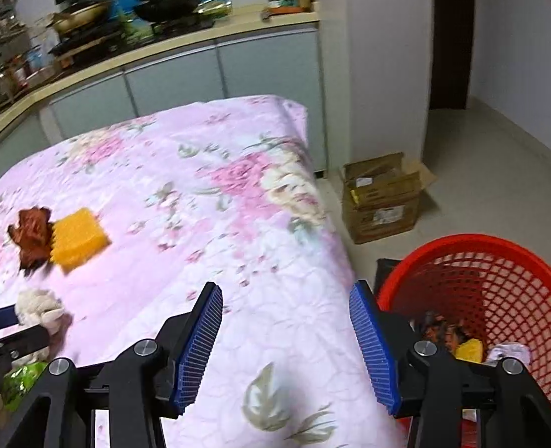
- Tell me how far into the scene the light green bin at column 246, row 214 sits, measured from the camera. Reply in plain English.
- No light green bin in view, so I can't say.
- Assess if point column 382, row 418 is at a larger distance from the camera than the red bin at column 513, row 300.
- no
